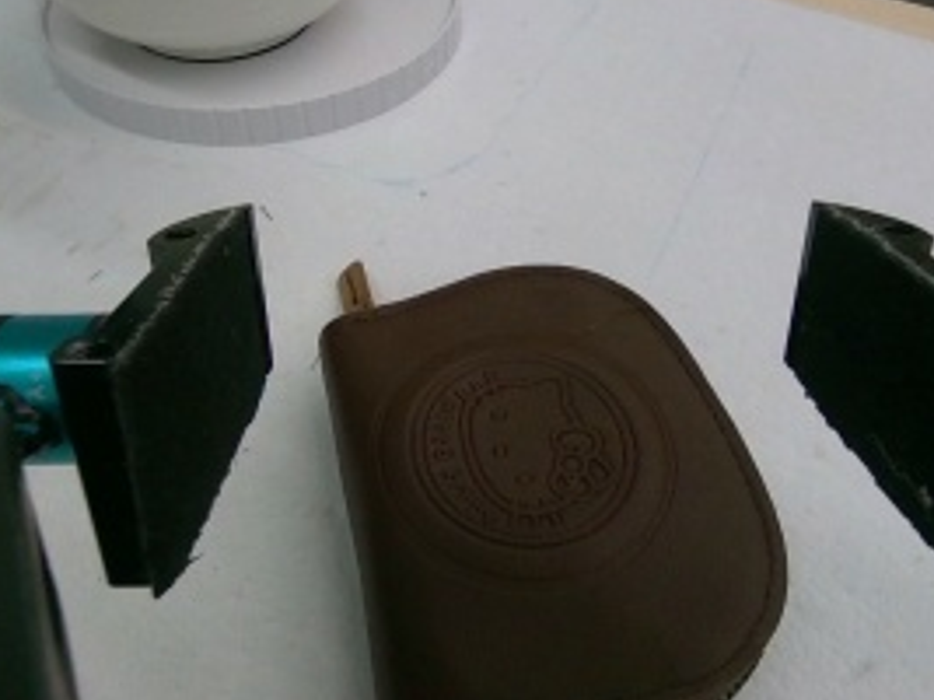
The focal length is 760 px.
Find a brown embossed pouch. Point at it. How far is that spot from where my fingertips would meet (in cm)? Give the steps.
Where the fingertips would meet: pixel (527, 352), depth ≈ 11.2 cm
Brown embossed pouch: pixel (564, 523), depth ≈ 14.5 cm
Ahead = object depth - fingertip depth = 14.5 - 11.2 = 3.3 cm
Right of the fingertips ≈ 1.0 cm
Down from the fingertips ≈ 3.5 cm
Distance = √(ahead² + right² + down²) = √(3.3² + 1.0² + 3.5²) = 4.9 cm
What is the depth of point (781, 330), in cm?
21.5
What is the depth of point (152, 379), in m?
0.08
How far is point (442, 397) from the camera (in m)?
0.16
